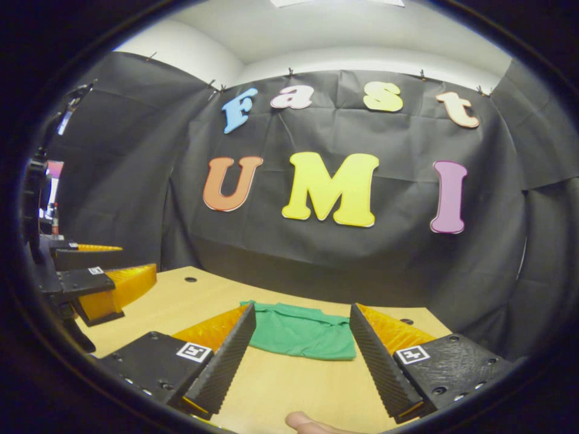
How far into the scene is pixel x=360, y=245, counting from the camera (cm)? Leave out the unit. 63.7
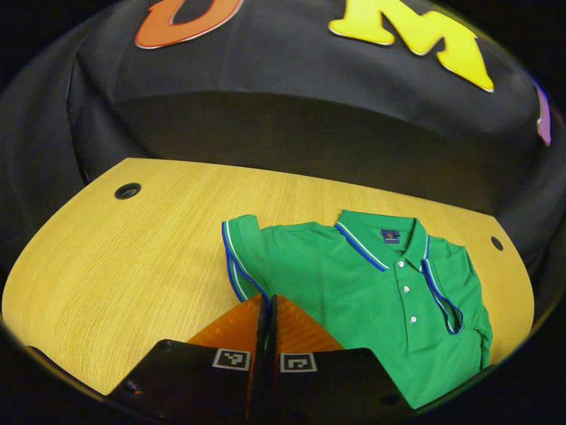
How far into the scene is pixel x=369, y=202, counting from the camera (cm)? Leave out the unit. 31.1
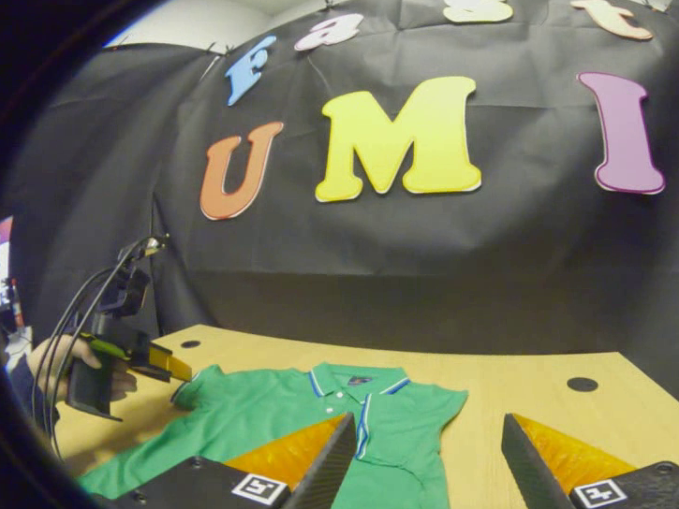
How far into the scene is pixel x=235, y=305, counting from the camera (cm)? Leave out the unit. 77.5
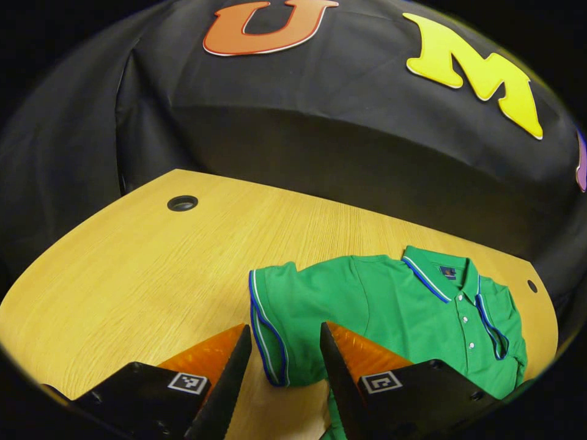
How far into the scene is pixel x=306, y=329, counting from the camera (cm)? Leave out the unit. 14.7
